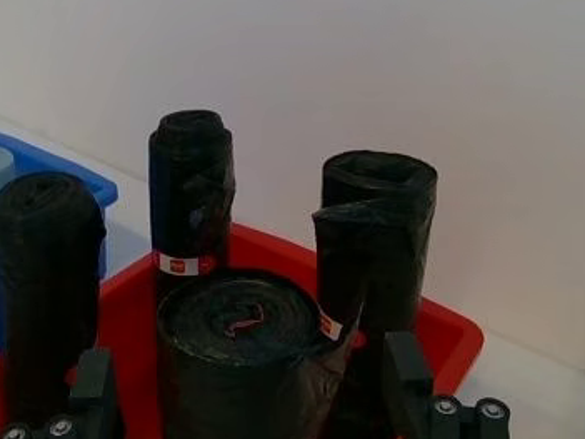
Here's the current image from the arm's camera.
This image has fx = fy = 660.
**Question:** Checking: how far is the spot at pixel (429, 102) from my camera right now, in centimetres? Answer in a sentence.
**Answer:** The camera is separated from the spot at pixel (429, 102) by 41.7 centimetres.

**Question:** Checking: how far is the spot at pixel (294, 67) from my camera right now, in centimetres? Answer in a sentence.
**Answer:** The camera is separated from the spot at pixel (294, 67) by 45.9 centimetres.

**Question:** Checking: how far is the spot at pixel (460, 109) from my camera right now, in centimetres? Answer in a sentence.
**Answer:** The camera is separated from the spot at pixel (460, 109) by 40.8 centimetres.

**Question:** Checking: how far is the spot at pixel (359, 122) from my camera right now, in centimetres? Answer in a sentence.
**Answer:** The camera is separated from the spot at pixel (359, 122) by 45.0 centimetres.

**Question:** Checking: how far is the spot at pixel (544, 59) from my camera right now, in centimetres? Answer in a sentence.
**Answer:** The camera is separated from the spot at pixel (544, 59) by 37.0 centimetres.

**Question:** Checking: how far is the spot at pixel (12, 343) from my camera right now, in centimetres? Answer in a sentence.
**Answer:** The camera is separated from the spot at pixel (12, 343) by 24.6 centimetres.

